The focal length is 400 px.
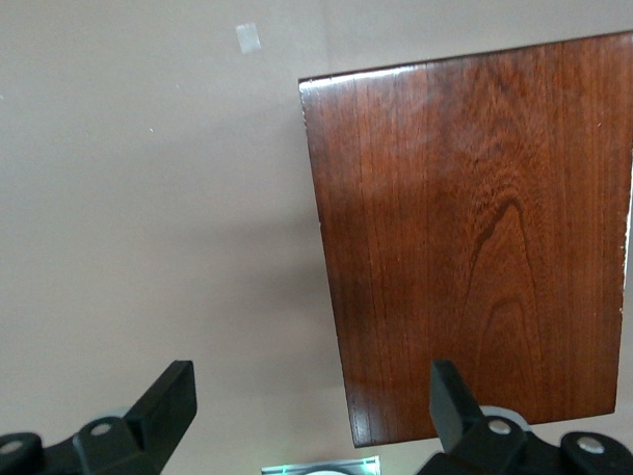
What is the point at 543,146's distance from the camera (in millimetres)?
311

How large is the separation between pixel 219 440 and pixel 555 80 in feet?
2.133

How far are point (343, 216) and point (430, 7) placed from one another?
1.046 feet

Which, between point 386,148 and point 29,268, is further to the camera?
point 29,268

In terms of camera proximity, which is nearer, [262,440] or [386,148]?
[386,148]

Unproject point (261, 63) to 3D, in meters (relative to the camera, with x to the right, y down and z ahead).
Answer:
(-0.067, -0.212, 0.491)

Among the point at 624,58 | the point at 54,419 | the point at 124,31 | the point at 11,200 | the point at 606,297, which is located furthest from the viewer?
the point at 54,419

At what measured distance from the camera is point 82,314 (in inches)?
22.82

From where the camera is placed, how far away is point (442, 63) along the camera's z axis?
0.295 metres

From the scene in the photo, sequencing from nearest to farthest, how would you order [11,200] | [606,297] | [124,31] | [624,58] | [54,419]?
[624,58]
[606,297]
[124,31]
[11,200]
[54,419]

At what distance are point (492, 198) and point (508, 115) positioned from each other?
64mm

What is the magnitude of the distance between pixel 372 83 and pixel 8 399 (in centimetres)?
70.3

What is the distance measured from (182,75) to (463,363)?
452mm

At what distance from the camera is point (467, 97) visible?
11.86 inches

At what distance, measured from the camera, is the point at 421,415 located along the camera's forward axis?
38.0 centimetres

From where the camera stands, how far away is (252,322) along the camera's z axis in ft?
1.912

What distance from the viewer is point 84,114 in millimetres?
506

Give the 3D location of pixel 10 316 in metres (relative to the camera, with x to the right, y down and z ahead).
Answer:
(-0.440, 0.114, 0.581)

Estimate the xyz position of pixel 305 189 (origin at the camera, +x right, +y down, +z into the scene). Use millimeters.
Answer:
(-15, -63, 532)

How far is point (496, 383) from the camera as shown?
0.370 metres

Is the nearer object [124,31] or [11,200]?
[124,31]

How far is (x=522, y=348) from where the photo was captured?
0.360 metres

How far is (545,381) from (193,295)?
0.439 meters
